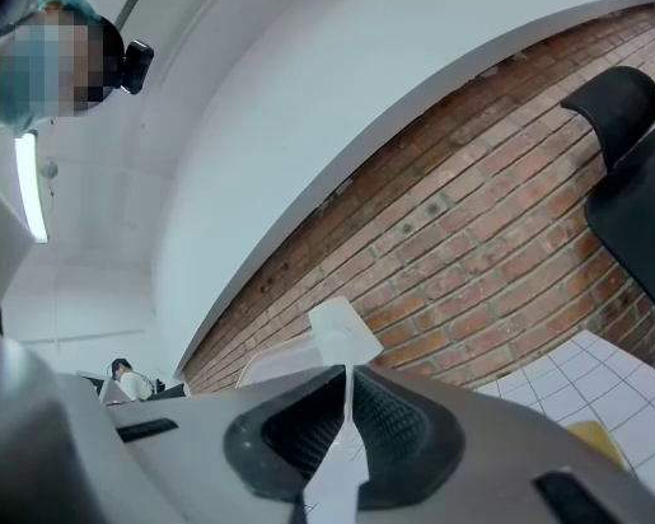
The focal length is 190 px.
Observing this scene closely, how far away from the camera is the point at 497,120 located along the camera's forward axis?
1.097ft

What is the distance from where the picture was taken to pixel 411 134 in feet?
1.583

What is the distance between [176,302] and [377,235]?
1.549m

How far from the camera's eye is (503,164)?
34.0 cm

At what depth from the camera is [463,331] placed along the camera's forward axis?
38.8cm

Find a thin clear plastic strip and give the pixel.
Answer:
[340, 335]

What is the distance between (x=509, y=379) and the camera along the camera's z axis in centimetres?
27.1

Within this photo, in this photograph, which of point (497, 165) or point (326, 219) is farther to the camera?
point (326, 219)

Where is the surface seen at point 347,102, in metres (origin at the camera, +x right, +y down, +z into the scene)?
(0.046, -0.447, 0.455)

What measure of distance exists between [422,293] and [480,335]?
181 millimetres

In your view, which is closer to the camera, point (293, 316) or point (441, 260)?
point (441, 260)

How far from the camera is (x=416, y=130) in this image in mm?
473

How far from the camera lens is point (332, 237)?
635 mm

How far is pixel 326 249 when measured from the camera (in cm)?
64.9

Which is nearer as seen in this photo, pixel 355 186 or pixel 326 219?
pixel 355 186

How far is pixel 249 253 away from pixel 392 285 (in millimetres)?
496

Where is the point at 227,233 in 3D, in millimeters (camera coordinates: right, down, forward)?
(-429, -124, 785)

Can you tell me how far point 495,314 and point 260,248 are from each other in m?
0.736
